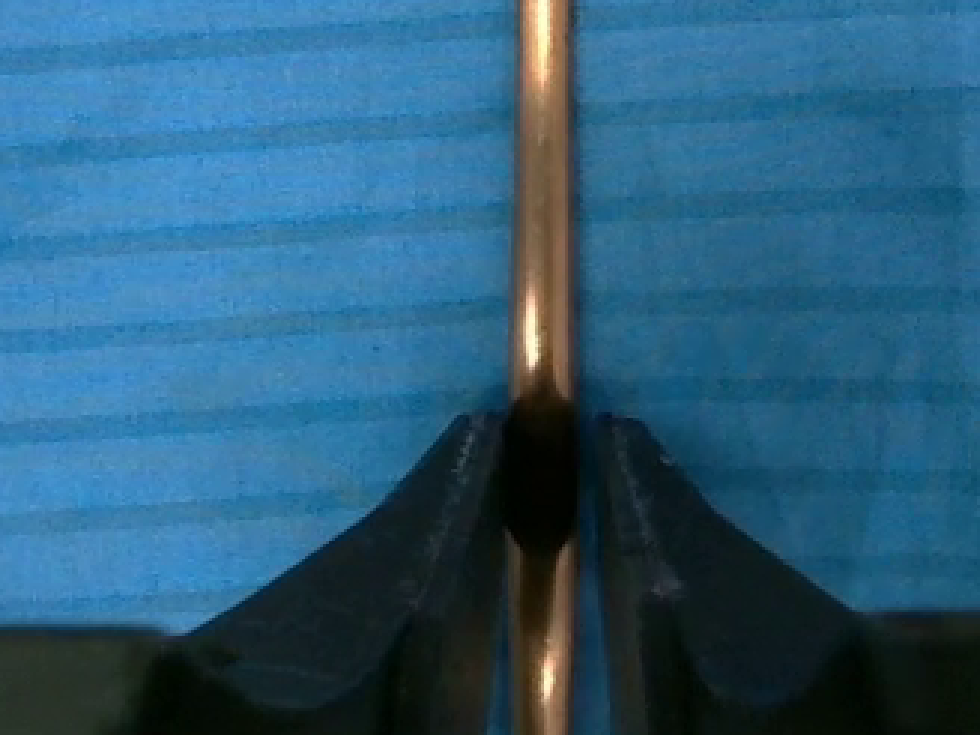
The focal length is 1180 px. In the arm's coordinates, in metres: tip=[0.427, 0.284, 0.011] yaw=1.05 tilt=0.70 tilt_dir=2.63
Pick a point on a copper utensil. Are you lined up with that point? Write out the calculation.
Copper utensil: pixel (539, 10)
Where the gripper would land if lowered straight down: (545, 438)
Error right in the picture: about 0.000 m
Error up in the picture: about 0.053 m
Picture right, in the arm's axes = (cos(yaw), sin(yaw)) = (cos(1.05), sin(1.05)) = (0.498, 0.867)
Picture up, in the arm's axes = (-sin(yaw), cos(yaw)) = (-0.867, 0.498)
Move = error right * picture right + error up * picture up = 0.000 * (0.498, 0.867) + 0.053 * (-0.867, 0.498) = (-0.046, 0.026) m
Goal = tip + move = (0.427, 0.284) + (-0.046, 0.026) = (0.381, 0.310) m
Distance to move = sqrt((-0.046)^2 + 0.026^2) = 0.053 m
Lined up (within 0.02 m)? 0.053 >= 0.02, so no
